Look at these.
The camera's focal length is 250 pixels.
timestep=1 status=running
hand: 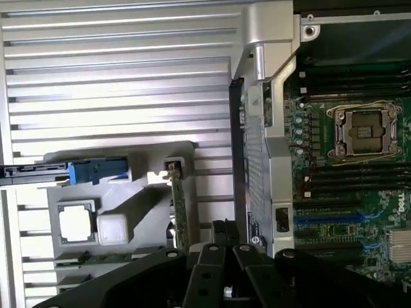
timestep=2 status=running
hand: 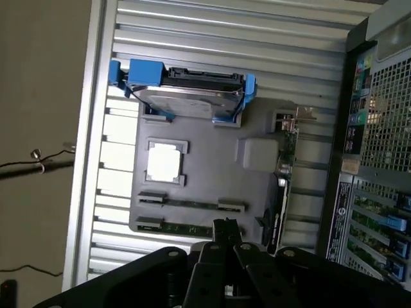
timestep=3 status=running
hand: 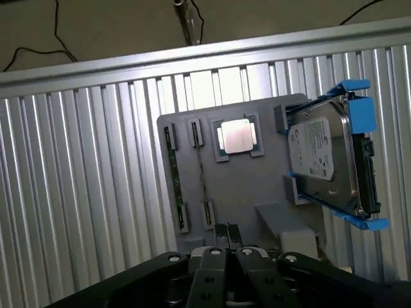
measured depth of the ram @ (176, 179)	13.5 inches
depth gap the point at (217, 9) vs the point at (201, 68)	31.3 inches
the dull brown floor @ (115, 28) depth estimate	45.7 inches
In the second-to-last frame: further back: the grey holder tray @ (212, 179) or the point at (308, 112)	The grey holder tray @ (212, 179)
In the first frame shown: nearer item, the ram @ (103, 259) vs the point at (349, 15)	The point at (349, 15)
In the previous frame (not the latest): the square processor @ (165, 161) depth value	13.5 inches
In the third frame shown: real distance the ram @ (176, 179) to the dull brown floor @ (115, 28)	43.2 inches
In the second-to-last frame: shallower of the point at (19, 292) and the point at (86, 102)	The point at (86, 102)
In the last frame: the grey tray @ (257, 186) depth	13.7 inches
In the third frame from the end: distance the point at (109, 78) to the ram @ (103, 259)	10.4 inches
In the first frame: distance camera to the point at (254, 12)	7.6 inches
